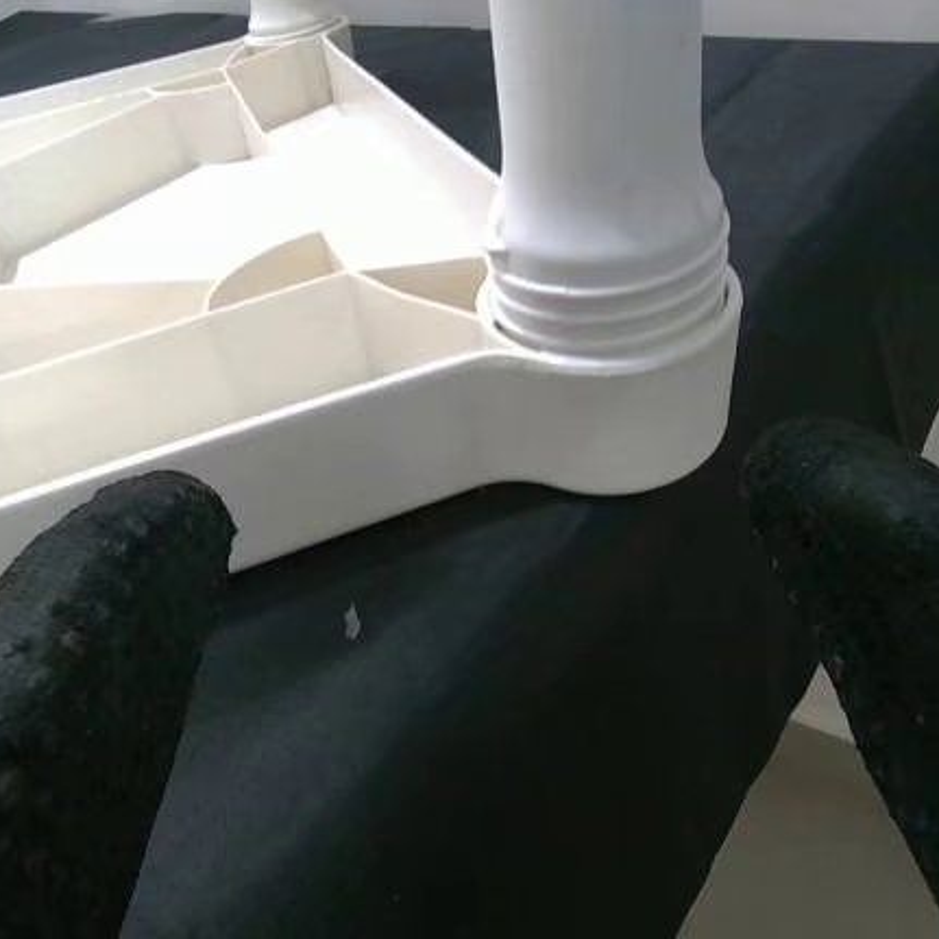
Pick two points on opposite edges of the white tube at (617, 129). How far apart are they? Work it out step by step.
Physical span ≈ 4.2 cm
Opposite edges: (503, 131), (699, 129)
Apparent span = √((699 − 503)² + (131 − 129)²) = 196 px
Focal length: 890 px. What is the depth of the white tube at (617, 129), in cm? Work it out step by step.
Depth = focal length × physical span ÷ apparent span = 890 × 4.2 ÷ 196 = 19.1 cm
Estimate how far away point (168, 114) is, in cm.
43.0
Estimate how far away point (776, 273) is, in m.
0.276
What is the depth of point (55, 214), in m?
0.387
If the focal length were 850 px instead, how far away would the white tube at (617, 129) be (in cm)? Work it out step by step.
Depth = focal length × physical span ÷ apparent span = 850 × 4.2 ÷ 196 = 18.2 cm
